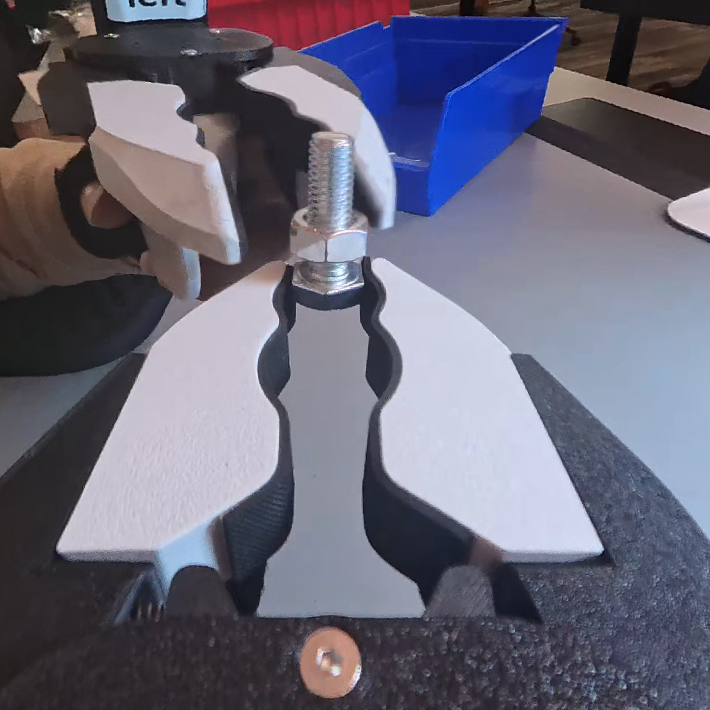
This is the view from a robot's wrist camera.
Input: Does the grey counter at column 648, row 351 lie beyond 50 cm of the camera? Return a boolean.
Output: false
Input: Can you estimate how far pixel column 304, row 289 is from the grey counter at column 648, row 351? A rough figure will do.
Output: 26 cm
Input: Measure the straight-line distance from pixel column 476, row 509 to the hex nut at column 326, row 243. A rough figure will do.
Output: 6 cm
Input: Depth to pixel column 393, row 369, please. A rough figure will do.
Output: 9 cm
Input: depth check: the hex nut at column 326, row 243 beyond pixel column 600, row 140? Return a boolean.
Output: false
